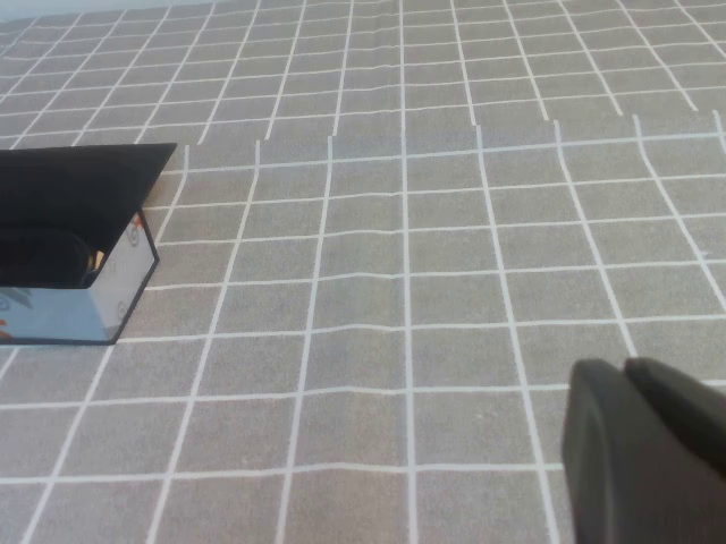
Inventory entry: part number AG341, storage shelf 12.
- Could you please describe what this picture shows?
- A grey surface with a grid of white lines fills most of the view, with a pale blue and black box at the left edge and a blurry dark shape in the lower right corner.
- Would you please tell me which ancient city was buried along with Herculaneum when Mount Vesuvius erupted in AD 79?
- Pompeii was buried along with Herculaneum in that eruption.
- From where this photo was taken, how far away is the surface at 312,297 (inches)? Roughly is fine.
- 14in
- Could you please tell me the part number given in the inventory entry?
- The part number is AG341.
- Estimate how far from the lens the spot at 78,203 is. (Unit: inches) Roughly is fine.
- 15in
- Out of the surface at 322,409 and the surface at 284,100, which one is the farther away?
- the surface at 284,100
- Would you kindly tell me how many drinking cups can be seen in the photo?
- There are no drinking cups in the photo.
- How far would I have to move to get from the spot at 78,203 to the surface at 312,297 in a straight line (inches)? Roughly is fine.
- 5in
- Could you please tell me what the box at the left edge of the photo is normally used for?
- A box is normally used for holding and storing things.
